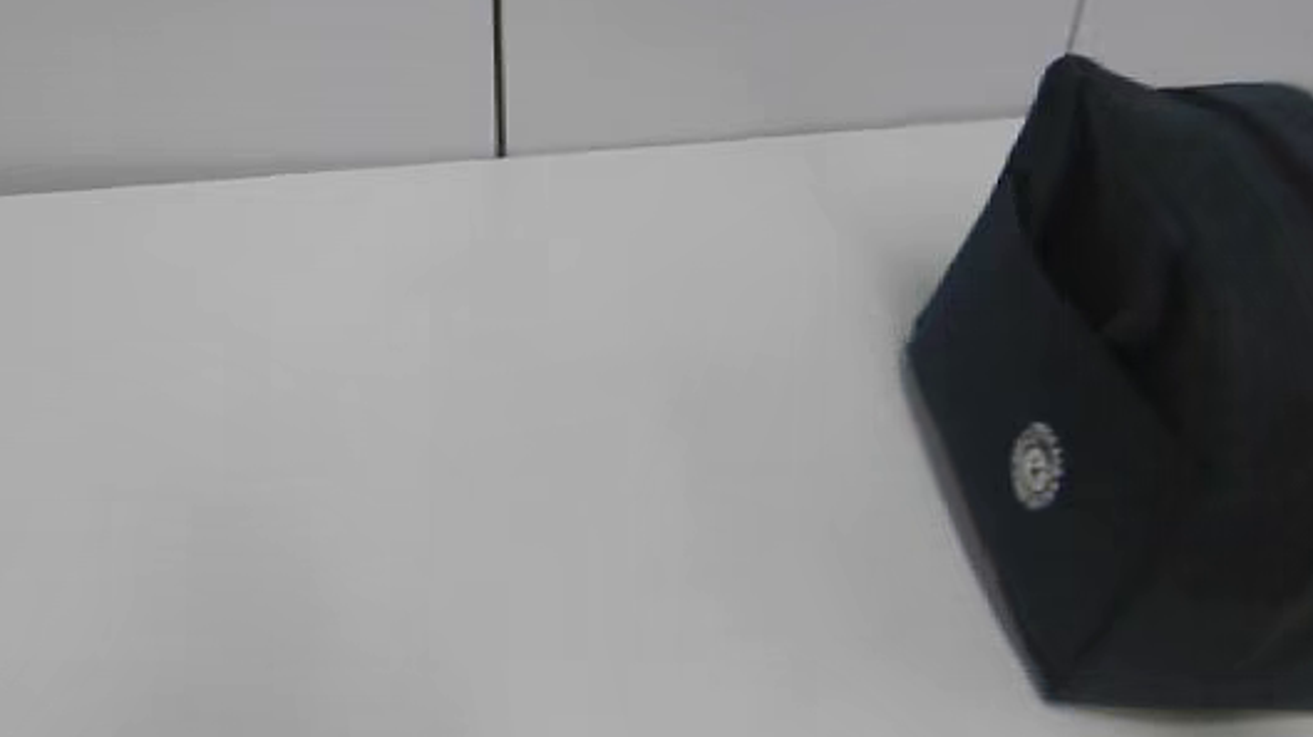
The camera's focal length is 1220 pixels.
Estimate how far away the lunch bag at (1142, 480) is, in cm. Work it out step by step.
Physical span ≈ 23.9 cm
Endpoints: (1142, 85), (1142, 710)
Span in the image = 710 − 85 = 625 px
Depth = focal length × physical span ÷ span in the image = 1220 × 23.9 ÷ 625 = 46.7 cm
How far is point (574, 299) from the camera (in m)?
0.683
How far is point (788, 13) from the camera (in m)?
0.763
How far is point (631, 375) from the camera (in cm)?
63.0
